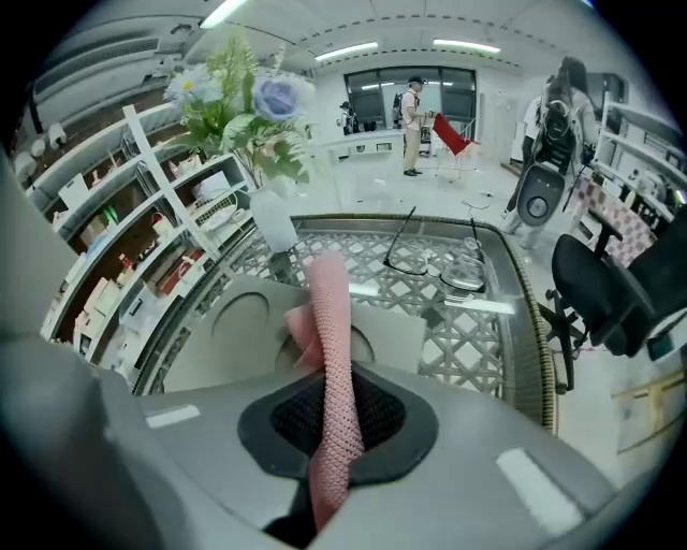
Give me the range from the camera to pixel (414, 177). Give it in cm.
228 centimetres.
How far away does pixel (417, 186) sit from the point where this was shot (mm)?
2021 millimetres.
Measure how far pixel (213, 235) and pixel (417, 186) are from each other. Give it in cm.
278 centimetres.
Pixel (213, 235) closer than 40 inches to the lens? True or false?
False.
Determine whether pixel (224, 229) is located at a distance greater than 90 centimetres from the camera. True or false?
True.
